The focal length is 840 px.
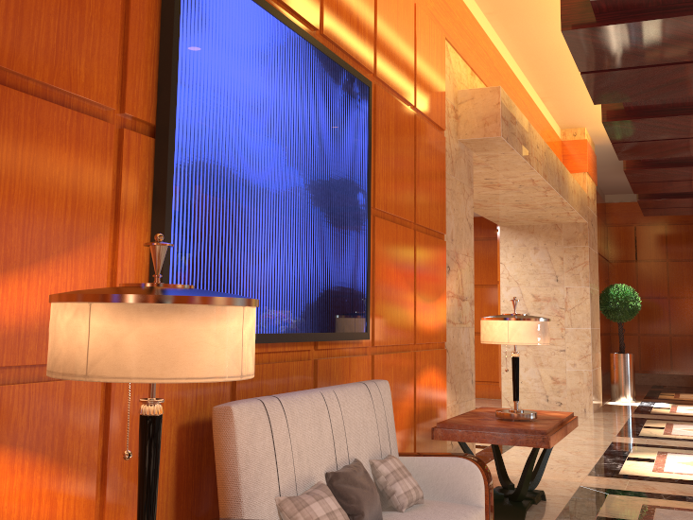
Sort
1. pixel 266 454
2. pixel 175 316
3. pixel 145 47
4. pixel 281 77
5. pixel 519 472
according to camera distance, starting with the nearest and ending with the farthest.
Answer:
pixel 175 316, pixel 145 47, pixel 266 454, pixel 281 77, pixel 519 472

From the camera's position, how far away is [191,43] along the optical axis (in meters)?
2.98

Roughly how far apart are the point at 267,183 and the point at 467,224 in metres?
3.89

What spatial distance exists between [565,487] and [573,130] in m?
7.28

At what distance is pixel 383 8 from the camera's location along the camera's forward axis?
511 cm

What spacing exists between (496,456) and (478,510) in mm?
2141

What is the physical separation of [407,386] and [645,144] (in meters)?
5.54

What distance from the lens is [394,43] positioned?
5.31 metres

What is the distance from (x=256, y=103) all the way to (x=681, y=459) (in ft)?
21.1

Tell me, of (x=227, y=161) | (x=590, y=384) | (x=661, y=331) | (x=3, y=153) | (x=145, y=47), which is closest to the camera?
(x=3, y=153)

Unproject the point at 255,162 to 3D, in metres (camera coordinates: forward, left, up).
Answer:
(3.43, 0.38, 0.40)

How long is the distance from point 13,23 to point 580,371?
1126 centimetres

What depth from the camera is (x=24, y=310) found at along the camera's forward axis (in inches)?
89.7

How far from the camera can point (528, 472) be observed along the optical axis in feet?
17.8

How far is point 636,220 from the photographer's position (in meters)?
18.9

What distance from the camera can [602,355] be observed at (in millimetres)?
17108

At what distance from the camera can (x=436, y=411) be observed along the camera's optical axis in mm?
6004

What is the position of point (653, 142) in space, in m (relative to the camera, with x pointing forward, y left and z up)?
(9.47, -3.44, 1.32)

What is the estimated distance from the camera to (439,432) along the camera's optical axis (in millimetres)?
5336

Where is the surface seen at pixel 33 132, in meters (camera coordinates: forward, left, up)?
(2.31, 0.88, 0.36)

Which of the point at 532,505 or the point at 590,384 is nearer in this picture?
the point at 532,505

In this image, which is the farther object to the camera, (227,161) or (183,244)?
(227,161)

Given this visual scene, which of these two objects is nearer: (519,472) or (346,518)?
(346,518)
